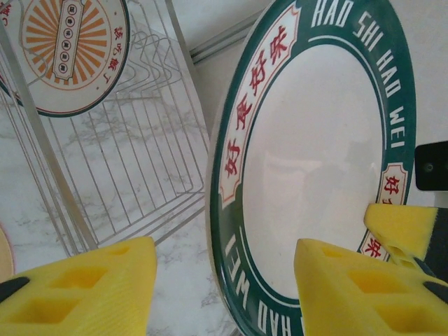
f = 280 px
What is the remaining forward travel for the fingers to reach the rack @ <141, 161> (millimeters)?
364 mm in the pointing direction.
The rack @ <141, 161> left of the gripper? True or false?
true
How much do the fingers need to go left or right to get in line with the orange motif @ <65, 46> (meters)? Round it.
About 0.18 m left.
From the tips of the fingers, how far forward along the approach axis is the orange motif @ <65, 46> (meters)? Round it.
0.25 m.
